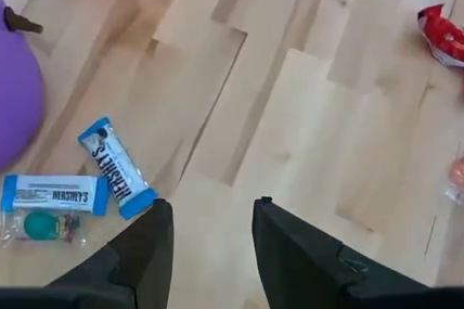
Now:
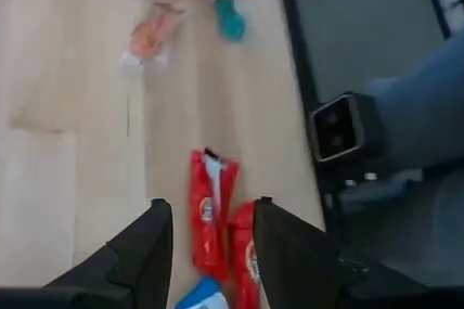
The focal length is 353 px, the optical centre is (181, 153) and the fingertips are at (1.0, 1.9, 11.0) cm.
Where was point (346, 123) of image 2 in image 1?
out of view
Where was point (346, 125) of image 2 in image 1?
out of view
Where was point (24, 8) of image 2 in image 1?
[366, 120]
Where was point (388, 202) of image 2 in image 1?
out of view
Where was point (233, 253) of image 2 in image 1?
out of view
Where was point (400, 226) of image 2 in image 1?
out of view
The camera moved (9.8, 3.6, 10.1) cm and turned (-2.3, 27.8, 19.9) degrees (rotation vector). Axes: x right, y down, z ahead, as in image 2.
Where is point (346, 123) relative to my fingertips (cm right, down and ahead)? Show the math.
Match in image 1: out of view, so can't triangulate
Depth by eye ≈ 26.2 cm
Right of the camera = (x - centre x) × depth / focal length = (346 - 181) × 26.2 / 353 = 12.2 cm
Down from the camera = (y - centre y) × depth / focal length = (123 - 153) × 26.2 / 353 = -2.2 cm
Offset = (right, down, depth) - fingertips = (12.2, -2.2, 26.2) - (1.0, 1.9, 11.0) = (11.2, -4.1, 15.2) cm
Would closing now pinch that exact spot? no
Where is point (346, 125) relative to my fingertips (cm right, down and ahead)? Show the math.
Match in image 1: out of view, so can't triangulate
Depth by eye ≈ 26.2 cm
Right of the camera = (x - centre x) × depth / focal length = (346 - 181) × 26.2 / 353 = 12.2 cm
Down from the camera = (y - centre y) × depth / focal length = (125 - 153) × 26.2 / 353 = -2.1 cm
Offset = (right, down, depth) - fingertips = (12.2, -2.1, 26.2) - (1.0, 1.9, 11.0) = (11.2, -4.0, 15.2) cm
Would closing now pinch that exact spot? no
